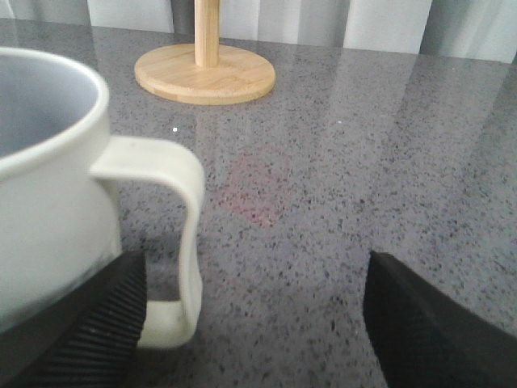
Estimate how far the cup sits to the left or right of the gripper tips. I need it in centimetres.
Left by 4.5 centimetres.

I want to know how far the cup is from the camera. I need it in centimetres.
8.8 centimetres.

